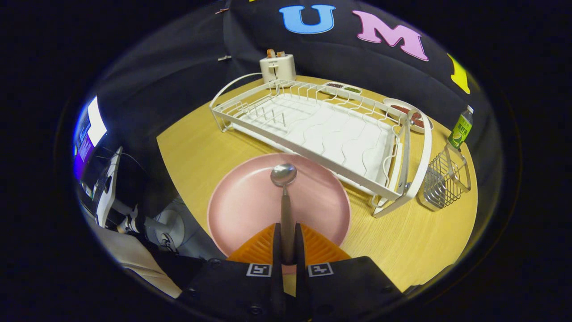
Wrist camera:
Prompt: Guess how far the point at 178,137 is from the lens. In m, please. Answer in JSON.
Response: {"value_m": 0.374}

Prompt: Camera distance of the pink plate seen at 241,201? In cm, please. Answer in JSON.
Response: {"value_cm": 20.7}

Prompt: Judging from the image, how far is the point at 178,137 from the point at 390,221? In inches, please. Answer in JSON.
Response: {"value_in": 23.2}

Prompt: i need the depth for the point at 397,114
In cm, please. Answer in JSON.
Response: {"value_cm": 23.9}

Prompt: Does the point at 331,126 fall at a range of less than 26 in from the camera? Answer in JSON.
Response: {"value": true}

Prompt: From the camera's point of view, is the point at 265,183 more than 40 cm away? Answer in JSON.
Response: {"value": false}

